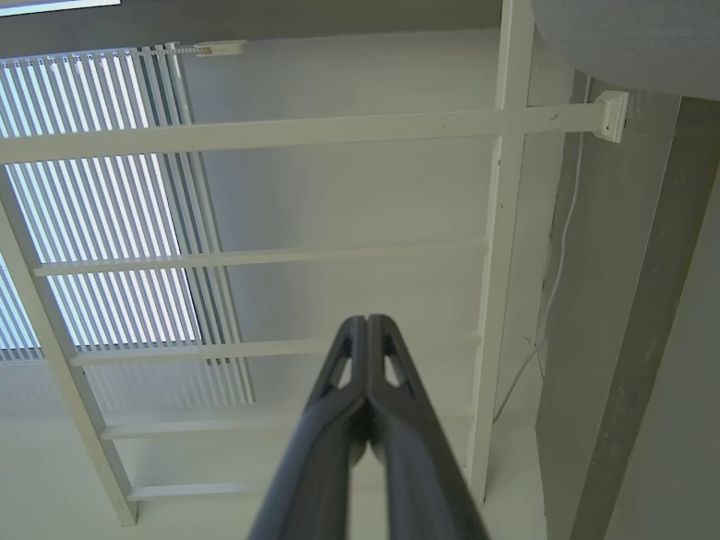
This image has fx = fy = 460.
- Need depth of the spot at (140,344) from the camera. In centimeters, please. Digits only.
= 104.1
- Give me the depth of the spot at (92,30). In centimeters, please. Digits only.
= 76.3
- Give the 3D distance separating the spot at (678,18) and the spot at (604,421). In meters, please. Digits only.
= 0.777
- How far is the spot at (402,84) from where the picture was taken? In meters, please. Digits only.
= 0.910
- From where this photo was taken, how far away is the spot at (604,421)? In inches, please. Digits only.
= 32.0
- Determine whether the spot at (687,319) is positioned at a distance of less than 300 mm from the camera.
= no
